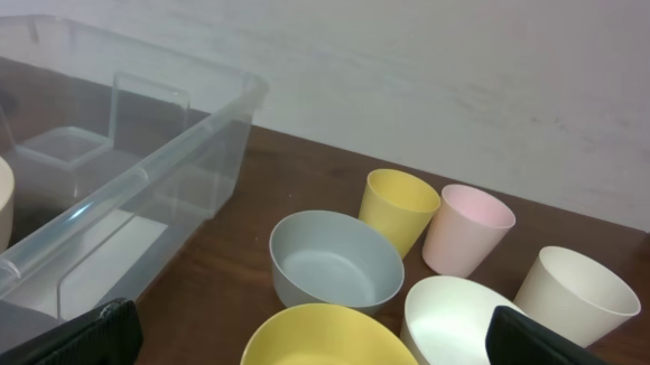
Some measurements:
In the frame, is the yellow bowl @ (323,357) left or right of the gripper jaws?
Answer: Right.
hey, in this photo is the pink cup @ (472,223) on the left or right side of the grey bowl @ (337,264)?
Answer: Right.
Straight-line from the fingertips, is the yellow cup @ (384,216) further than 8 in away? Reply YES or NO.
Answer: YES.
In screen terms, is the yellow bowl @ (323,357) up or down from the pink cup @ (472,223)?
Answer: Down.
The grey bowl @ (337,264) won't move. To reach it, does the yellow bowl @ (323,357) go up or down in the image?
Answer: Up.
